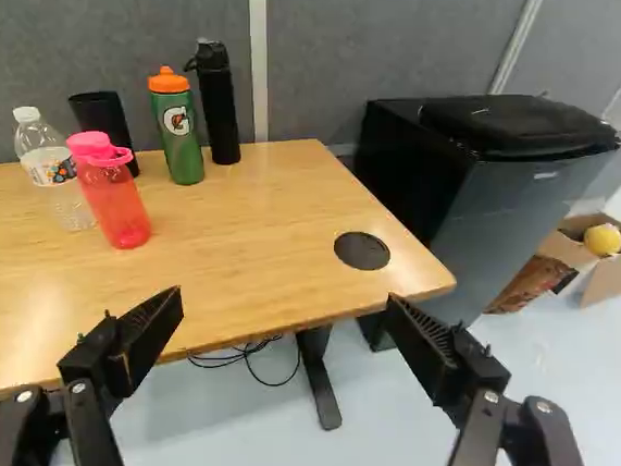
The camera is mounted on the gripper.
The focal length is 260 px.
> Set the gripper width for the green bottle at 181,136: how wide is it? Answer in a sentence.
The green bottle at 181,136 is approximately 6cm in width.
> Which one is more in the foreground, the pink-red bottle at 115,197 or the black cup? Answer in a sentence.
Between the pink-red bottle at 115,197 and the black cup, the one more in the foreground is the pink-red bottle.
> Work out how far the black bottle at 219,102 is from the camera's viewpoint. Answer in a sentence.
The distance between the lens and the black bottle at 219,102 is 57cm.
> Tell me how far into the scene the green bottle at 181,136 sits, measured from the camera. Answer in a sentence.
From the viewpoint of this photo, the green bottle at 181,136 is 52cm away.
